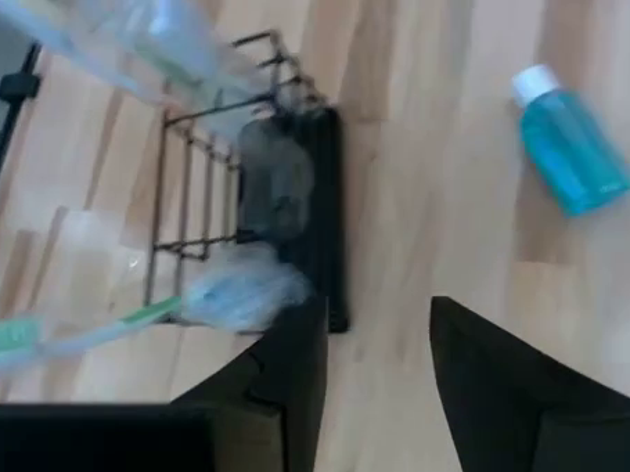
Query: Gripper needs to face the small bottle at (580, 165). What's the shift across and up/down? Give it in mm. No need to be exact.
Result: 125 to the right, 6 up
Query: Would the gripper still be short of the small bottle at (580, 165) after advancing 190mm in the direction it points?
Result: no
